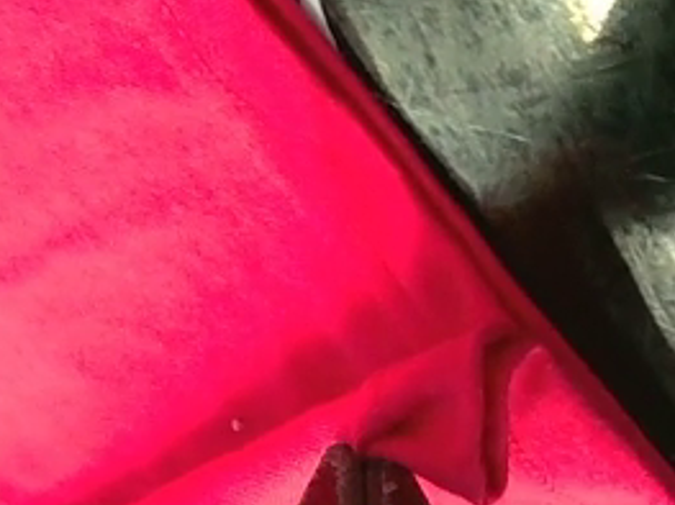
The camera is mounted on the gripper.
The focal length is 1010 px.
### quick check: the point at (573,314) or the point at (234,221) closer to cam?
point at (573,314)

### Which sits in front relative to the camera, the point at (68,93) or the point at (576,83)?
point at (576,83)

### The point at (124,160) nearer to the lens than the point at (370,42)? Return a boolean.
false

